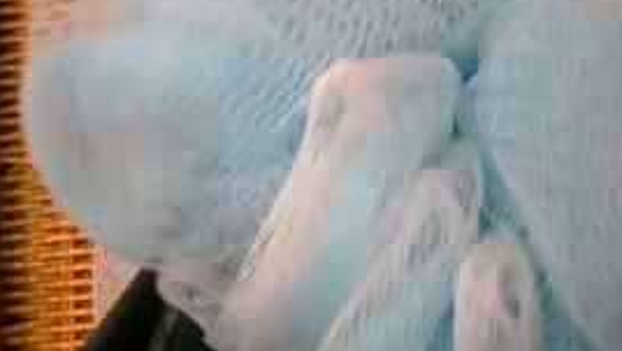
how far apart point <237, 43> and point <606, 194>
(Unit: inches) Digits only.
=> 1.7
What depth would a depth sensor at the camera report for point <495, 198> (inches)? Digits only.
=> 3.2
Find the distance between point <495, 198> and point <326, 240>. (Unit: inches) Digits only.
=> 0.8
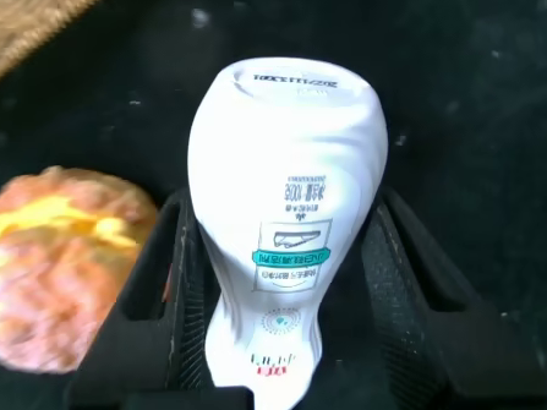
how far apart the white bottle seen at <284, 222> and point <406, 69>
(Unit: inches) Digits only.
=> 3.7
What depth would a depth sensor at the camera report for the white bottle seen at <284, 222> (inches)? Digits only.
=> 3.7
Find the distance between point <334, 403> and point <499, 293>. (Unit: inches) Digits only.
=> 3.3
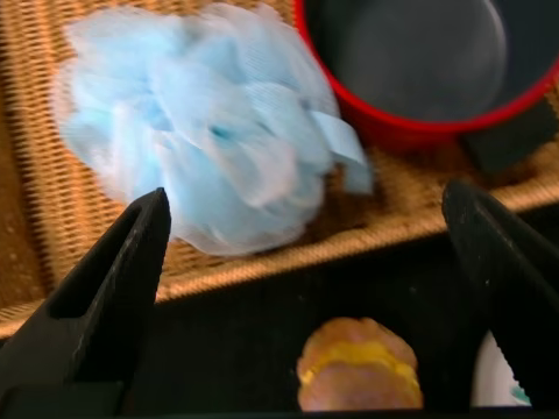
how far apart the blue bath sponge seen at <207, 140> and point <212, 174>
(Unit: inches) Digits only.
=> 0.6
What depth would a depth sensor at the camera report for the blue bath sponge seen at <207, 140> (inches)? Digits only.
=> 7.1
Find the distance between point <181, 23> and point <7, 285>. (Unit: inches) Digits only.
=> 8.0
